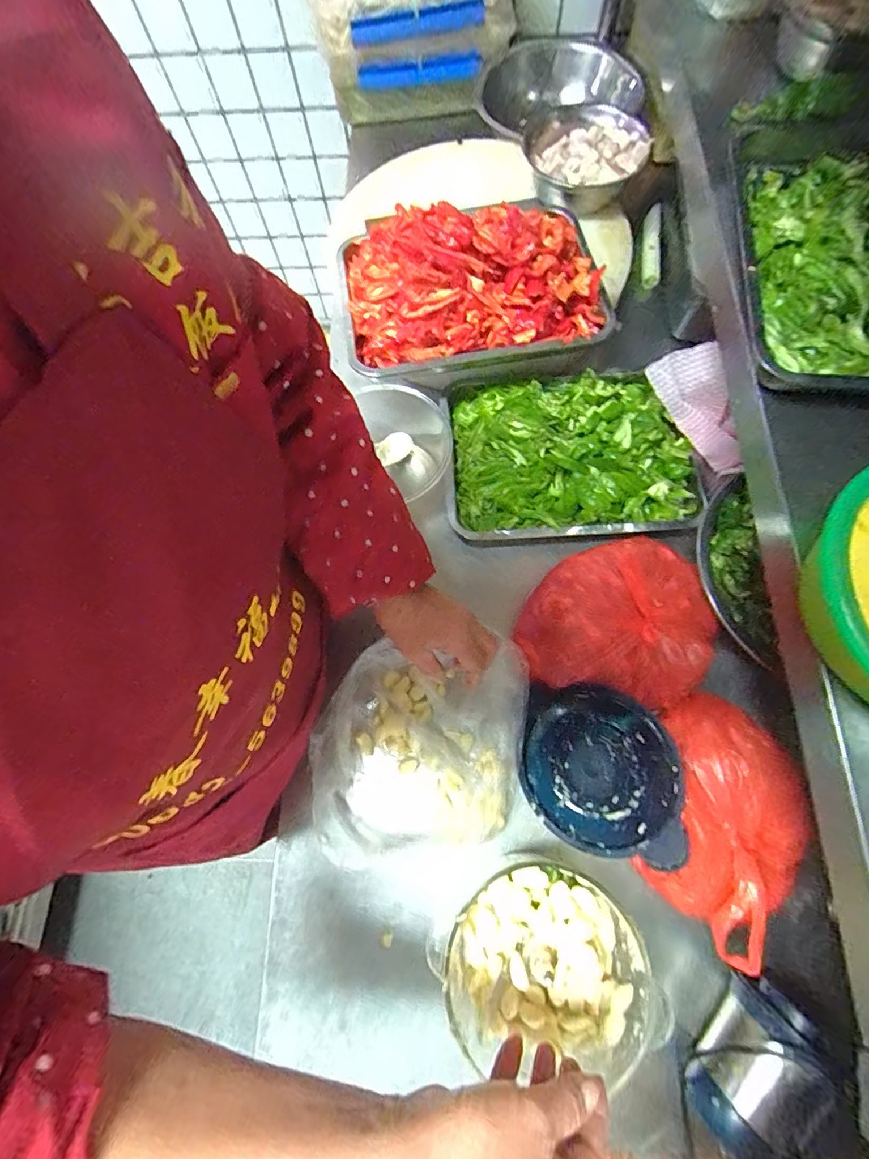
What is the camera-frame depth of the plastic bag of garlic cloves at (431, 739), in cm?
50.0
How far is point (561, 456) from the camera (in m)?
0.565
